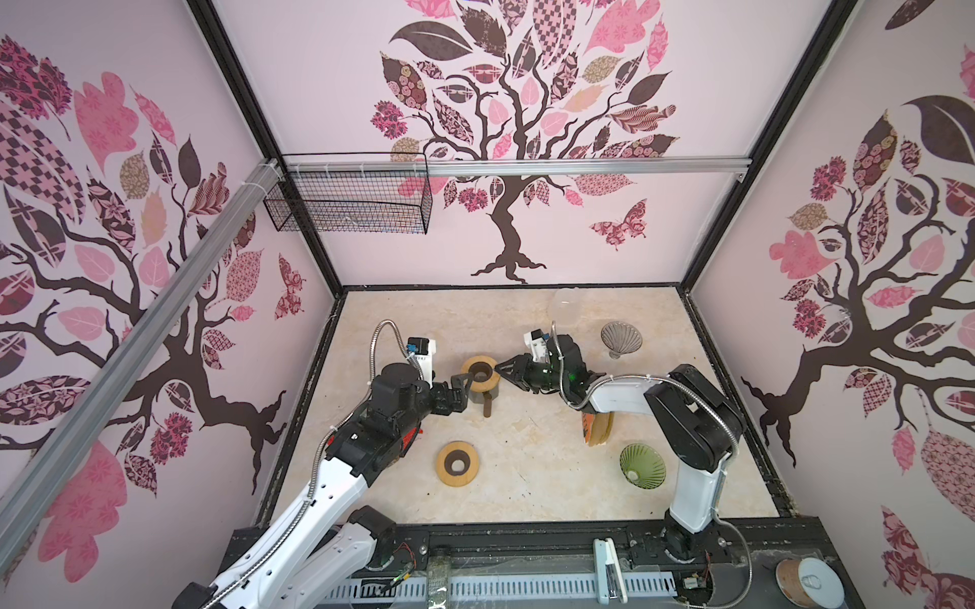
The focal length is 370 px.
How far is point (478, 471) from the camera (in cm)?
84.8
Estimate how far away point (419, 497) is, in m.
0.828
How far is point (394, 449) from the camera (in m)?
0.552
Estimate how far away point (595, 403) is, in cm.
70.4
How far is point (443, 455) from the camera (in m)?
0.857
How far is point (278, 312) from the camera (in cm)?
94.9
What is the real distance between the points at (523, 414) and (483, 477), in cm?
18.4
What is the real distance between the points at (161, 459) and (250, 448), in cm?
23.4
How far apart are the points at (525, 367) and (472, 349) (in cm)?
28.5
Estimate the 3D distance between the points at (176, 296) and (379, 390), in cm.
39.1
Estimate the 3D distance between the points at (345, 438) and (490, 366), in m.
0.436
